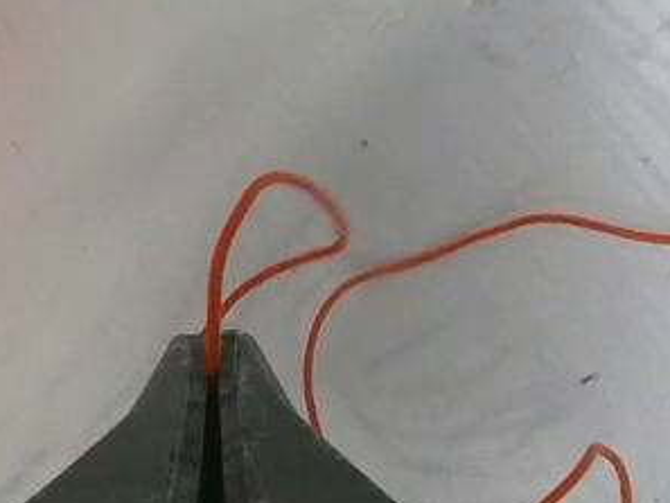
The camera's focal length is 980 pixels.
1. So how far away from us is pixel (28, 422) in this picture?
around 253 millimetres
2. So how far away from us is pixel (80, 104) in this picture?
around 234 millimetres
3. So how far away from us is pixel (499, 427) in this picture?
around 229 millimetres
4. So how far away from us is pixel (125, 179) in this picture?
around 235 millimetres
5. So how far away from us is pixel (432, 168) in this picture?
around 221 millimetres
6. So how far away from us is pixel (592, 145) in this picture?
around 214 millimetres
